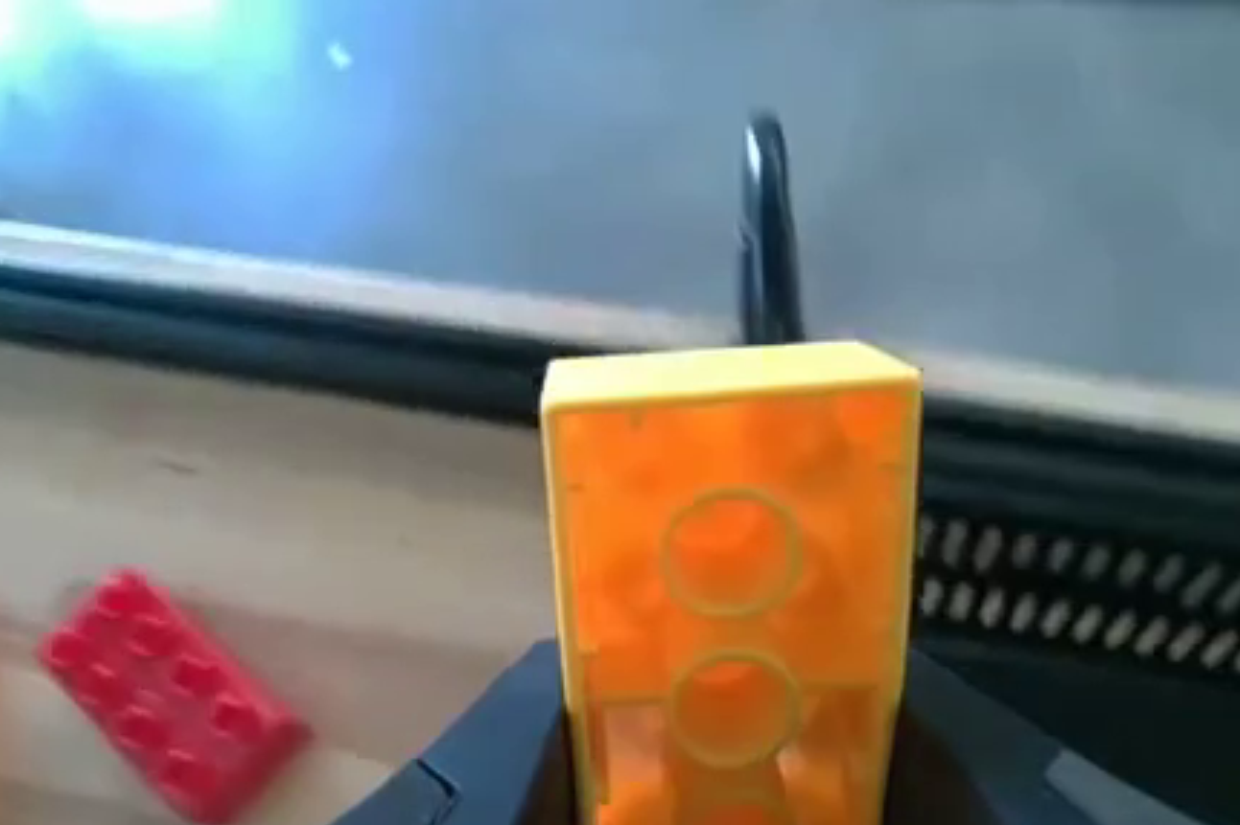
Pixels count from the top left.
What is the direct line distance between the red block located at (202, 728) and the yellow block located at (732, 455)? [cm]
About 18.9 centimetres, straight-line.
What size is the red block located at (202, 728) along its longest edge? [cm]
Roughly 6.6 centimetres at its longest.
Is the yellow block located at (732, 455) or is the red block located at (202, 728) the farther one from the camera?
The more distant is the red block.
